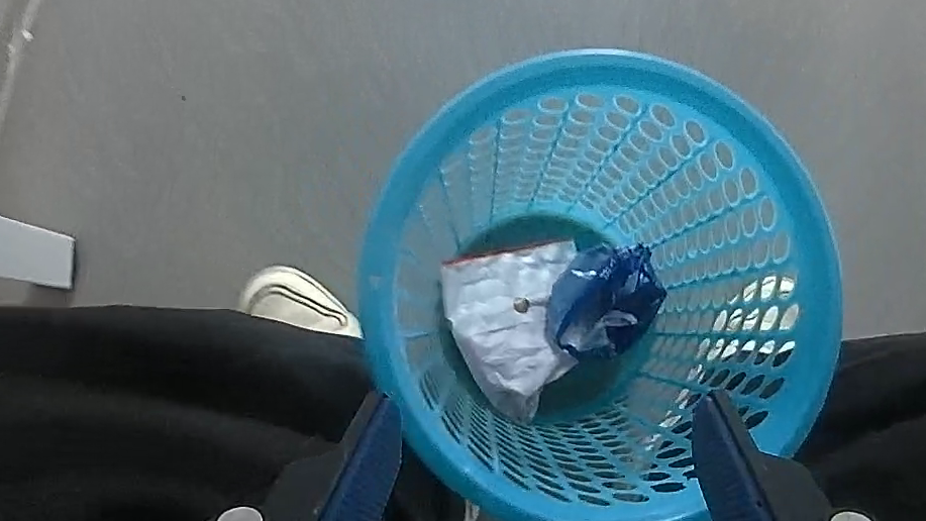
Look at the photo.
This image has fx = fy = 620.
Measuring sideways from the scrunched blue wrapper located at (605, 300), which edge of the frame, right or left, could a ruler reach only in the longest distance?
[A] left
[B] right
A
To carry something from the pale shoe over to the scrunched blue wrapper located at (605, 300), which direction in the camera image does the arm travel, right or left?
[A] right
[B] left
A
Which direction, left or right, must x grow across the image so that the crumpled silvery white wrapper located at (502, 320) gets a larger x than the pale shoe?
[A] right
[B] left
A
